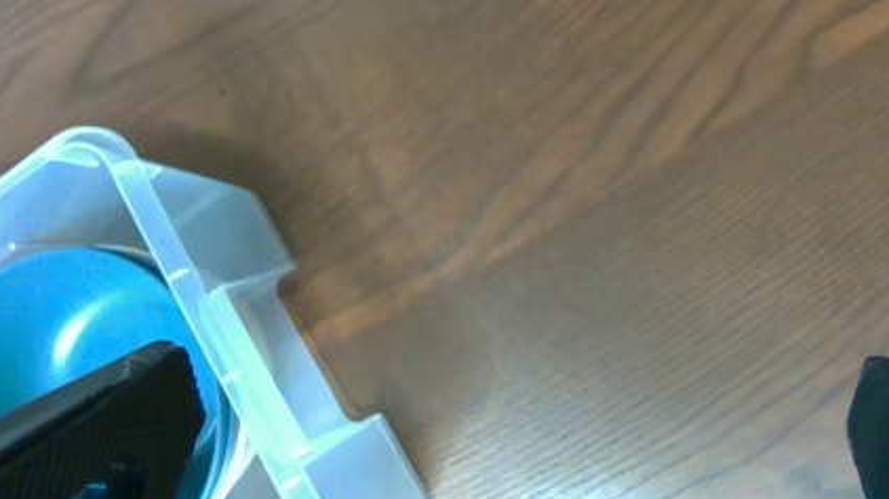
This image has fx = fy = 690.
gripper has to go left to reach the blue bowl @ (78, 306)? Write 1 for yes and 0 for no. 1
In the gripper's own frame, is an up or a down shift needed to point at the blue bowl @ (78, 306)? down
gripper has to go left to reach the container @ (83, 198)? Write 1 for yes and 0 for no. 1
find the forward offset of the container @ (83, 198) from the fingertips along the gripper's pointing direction 23.8 centimeters
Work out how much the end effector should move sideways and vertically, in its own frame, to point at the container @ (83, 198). left: 22.5 centimeters / down: 9.5 centimeters
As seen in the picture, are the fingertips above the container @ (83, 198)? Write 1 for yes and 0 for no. 0
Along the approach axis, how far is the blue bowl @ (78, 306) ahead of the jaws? 24.6 centimeters
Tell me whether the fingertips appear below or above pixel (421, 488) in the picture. above
